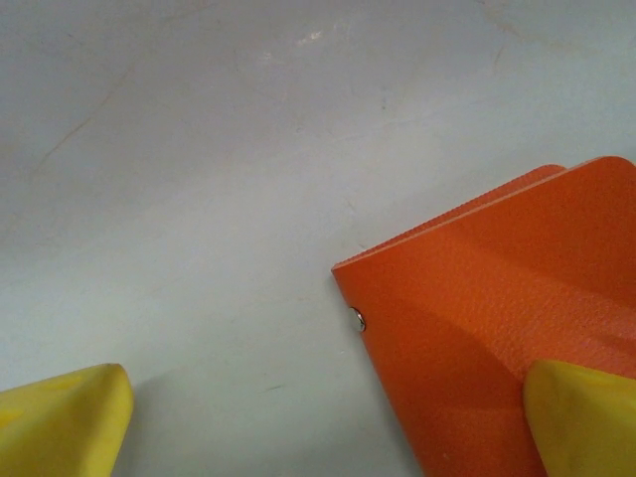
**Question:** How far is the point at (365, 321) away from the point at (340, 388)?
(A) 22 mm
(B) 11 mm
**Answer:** A

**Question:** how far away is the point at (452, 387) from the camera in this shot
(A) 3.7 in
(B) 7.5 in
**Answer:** A

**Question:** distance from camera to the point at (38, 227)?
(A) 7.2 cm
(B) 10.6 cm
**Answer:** B

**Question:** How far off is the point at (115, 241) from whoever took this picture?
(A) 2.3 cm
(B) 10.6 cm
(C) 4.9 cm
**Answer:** B

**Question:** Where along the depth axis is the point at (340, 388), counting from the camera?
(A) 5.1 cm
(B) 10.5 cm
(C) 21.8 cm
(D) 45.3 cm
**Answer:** B

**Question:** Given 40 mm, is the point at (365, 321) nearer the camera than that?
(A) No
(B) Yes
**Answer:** A

